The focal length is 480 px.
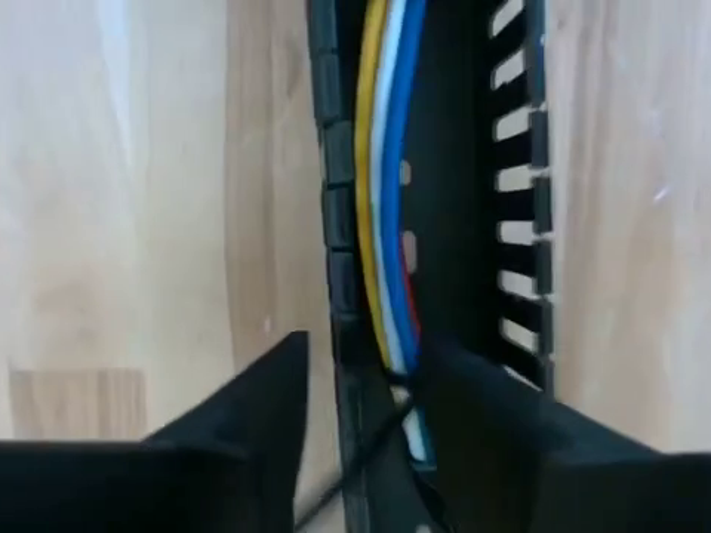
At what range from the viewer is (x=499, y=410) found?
0.069 metres

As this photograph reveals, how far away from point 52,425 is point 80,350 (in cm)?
2.6

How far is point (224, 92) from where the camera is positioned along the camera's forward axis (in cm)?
14.0

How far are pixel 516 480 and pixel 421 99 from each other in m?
0.102

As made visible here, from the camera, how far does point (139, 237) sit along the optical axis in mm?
140

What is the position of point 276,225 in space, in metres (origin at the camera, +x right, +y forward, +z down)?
(-0.024, 0.143, -0.012)

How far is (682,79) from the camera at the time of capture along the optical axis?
0.499 ft

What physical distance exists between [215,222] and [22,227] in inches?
2.29

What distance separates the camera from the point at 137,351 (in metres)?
0.142

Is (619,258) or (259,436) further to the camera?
(619,258)

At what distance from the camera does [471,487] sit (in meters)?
0.077

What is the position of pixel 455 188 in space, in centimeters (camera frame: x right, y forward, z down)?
(2.8, 13.7, -2.2)

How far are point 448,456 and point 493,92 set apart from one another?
9.5 centimetres

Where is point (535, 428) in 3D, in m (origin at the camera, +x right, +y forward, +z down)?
(0.023, 0.064, 0.021)

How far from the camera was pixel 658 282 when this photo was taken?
0.509ft

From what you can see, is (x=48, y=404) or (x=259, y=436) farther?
(x=48, y=404)

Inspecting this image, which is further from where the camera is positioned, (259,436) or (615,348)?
(615,348)

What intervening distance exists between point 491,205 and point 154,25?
0.363 ft

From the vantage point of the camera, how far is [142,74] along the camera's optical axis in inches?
5.40

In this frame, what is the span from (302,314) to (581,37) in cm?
11.8

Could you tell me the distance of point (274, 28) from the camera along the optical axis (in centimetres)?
14.0
